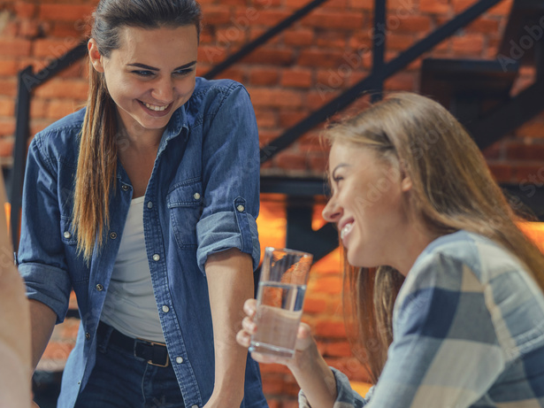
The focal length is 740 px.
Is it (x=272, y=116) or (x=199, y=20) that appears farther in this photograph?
(x=272, y=116)

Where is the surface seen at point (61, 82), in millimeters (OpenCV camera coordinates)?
(-874, -505, 3124)

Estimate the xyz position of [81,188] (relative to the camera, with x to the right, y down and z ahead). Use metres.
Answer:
(-0.33, -0.03, 1.31)

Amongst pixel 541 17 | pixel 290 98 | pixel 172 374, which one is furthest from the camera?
pixel 290 98

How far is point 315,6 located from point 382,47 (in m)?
0.43

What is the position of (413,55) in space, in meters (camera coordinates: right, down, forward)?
(0.40, -0.42, 2.06)

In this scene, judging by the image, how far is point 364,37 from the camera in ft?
9.88

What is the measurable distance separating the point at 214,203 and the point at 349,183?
1.04 ft

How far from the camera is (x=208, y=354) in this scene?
4.24 feet

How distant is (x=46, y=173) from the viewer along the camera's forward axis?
1.34 meters

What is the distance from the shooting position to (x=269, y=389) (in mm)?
3025

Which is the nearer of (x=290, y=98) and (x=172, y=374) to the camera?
(x=172, y=374)

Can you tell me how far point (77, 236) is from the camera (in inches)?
51.9

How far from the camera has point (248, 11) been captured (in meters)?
3.07

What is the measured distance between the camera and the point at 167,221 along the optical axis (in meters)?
1.31

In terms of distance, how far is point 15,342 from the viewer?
29.3 inches

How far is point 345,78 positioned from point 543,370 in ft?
7.50

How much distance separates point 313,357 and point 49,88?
7.71 feet

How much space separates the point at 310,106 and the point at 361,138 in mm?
2035

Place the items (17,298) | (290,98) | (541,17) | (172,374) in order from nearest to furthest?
(17,298) → (172,374) → (541,17) → (290,98)

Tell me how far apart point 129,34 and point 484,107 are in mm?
1486

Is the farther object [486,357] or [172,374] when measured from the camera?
[172,374]

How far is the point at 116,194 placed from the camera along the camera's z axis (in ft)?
4.41
